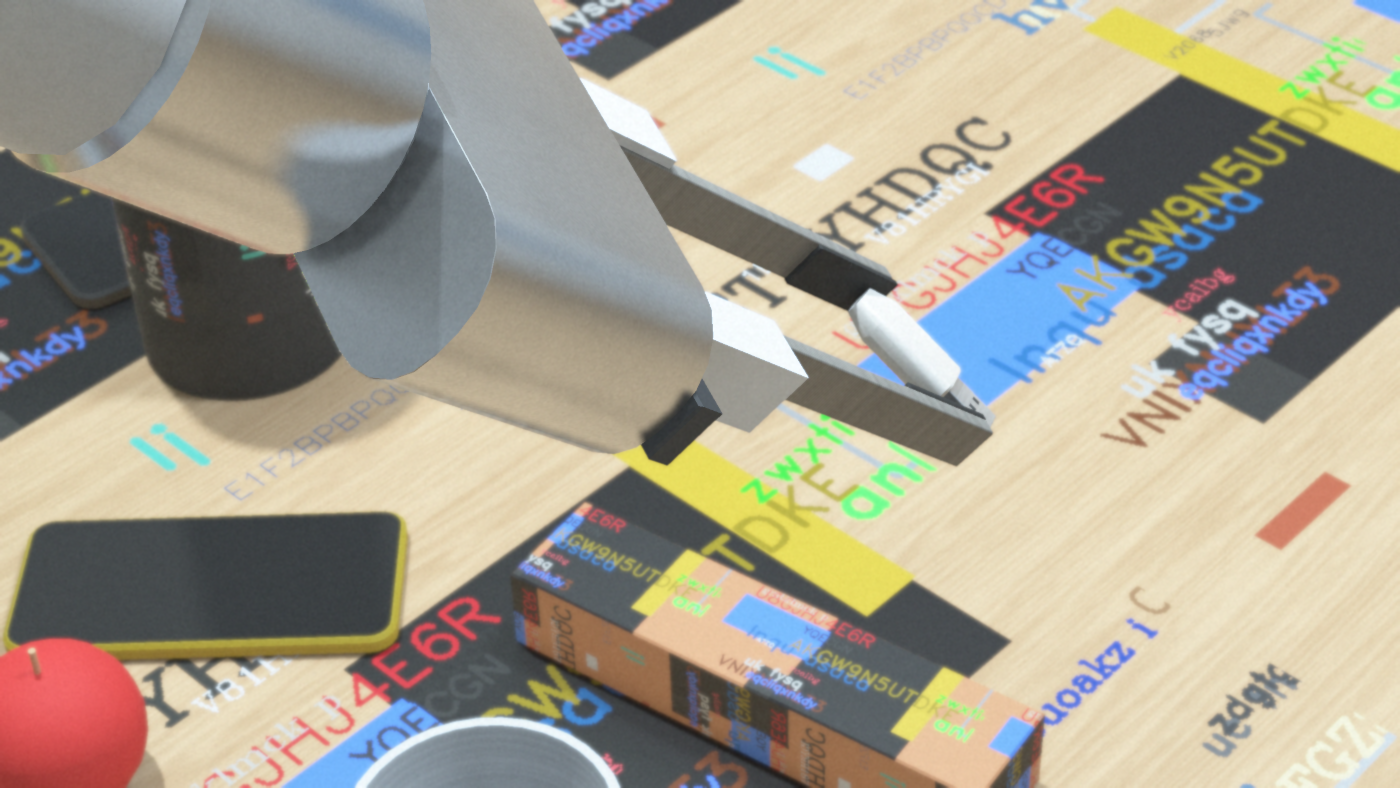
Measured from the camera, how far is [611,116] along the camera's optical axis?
0.472m

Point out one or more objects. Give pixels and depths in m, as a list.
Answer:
- phone [214, 584]: 0.959 m
- plug [910, 351]: 0.523 m

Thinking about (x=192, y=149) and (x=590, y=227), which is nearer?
(x=192, y=149)

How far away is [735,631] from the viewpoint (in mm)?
896

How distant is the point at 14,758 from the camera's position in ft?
2.780

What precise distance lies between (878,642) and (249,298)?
0.985 feet

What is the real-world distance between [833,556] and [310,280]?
23.47 inches

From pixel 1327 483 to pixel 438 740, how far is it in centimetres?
39.4

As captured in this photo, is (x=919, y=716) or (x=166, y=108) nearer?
(x=166, y=108)

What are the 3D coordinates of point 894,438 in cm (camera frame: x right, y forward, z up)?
(3.8, 50.1, -0.9)

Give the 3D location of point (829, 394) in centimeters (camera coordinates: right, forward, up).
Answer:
(2.4, 47.9, 0.0)

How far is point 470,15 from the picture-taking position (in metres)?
0.423

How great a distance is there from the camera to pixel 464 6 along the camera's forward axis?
424 mm

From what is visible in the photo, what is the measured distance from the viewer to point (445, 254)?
376 mm

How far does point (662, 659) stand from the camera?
35.25 inches

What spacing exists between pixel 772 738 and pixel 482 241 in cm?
53.4

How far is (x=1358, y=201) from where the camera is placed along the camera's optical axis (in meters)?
1.135

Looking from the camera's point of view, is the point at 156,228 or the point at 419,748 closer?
the point at 419,748
